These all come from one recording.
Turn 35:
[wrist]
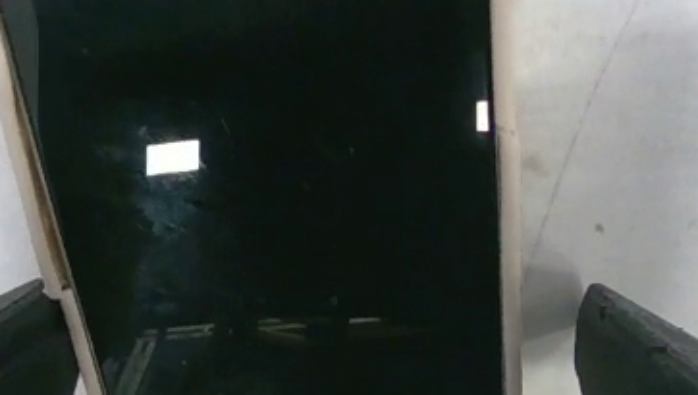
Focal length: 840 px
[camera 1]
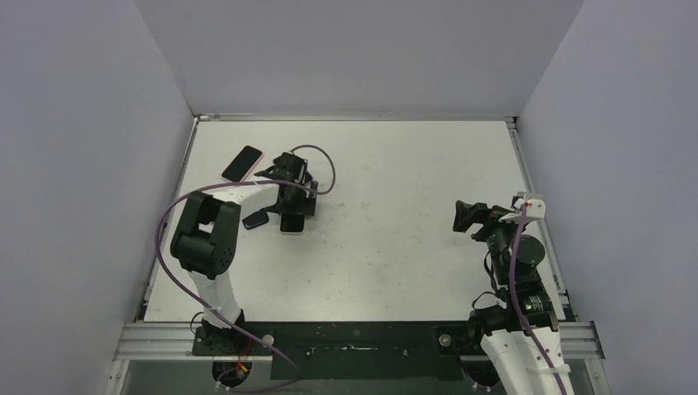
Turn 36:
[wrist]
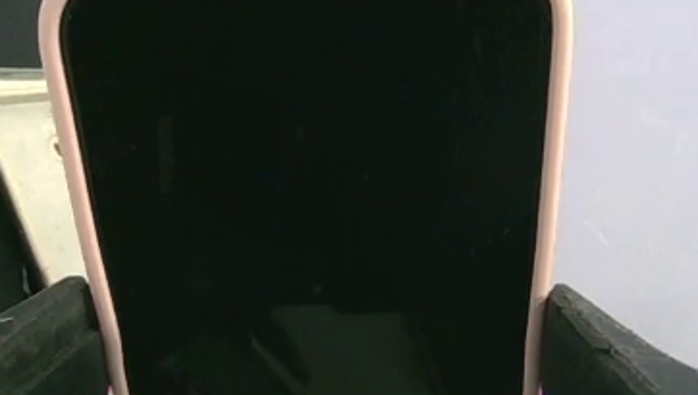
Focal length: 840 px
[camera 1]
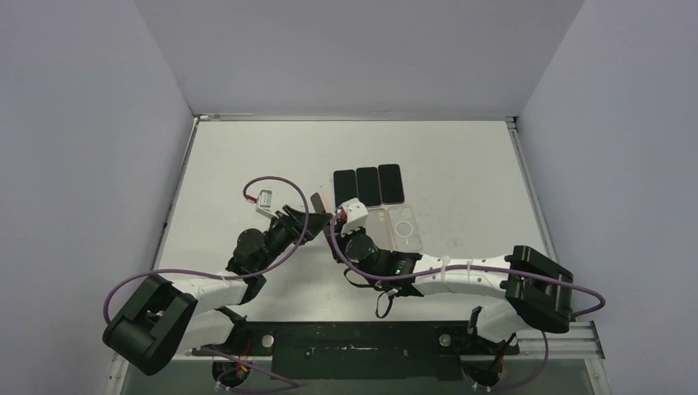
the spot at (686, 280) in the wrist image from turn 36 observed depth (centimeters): 76.1
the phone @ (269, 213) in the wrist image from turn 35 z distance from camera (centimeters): 13.5
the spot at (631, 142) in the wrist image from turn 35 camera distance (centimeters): 13.8
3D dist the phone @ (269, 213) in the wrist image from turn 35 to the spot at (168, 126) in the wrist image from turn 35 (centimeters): 2.1
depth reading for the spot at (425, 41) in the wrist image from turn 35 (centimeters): 12.5
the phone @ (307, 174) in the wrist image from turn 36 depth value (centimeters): 12.3
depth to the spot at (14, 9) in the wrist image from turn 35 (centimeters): 12.2
